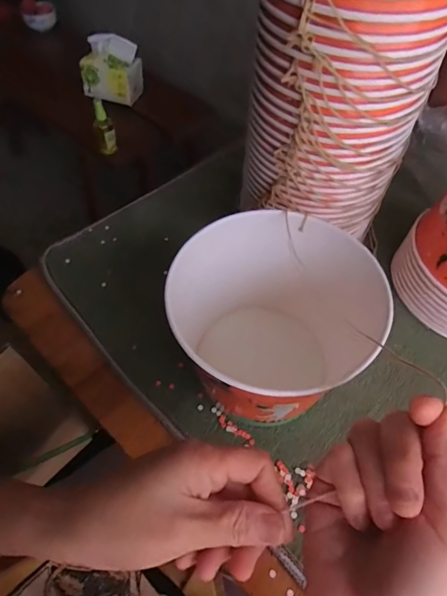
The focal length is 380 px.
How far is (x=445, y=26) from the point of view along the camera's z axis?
301 millimetres

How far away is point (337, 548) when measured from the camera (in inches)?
7.62

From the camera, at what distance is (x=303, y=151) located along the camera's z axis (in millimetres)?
353

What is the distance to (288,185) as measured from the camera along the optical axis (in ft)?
1.28

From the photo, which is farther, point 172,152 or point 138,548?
point 172,152

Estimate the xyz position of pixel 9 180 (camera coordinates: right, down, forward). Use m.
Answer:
(-0.803, -0.442, 1.432)

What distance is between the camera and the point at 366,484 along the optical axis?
192 mm

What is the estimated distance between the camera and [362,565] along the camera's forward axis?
184mm

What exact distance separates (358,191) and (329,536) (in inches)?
12.39

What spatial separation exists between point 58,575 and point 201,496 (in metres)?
0.13

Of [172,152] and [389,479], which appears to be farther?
[172,152]

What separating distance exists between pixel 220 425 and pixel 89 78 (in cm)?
96.6

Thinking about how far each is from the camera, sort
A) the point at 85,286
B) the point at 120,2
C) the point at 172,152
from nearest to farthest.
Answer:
the point at 85,286, the point at 172,152, the point at 120,2

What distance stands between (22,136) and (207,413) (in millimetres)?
1495

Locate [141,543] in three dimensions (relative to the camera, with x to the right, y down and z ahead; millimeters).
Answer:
(-41, 123, 189)

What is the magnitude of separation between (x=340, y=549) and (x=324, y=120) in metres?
0.31

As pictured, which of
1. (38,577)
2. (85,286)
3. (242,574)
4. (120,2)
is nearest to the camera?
(242,574)

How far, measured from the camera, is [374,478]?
190 millimetres

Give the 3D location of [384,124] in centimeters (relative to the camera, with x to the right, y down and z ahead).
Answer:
(13.8, -14.9, 33.5)

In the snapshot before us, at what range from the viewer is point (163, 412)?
0.37 m

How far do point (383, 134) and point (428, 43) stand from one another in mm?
70

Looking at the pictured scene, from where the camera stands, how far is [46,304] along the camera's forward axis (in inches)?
17.25
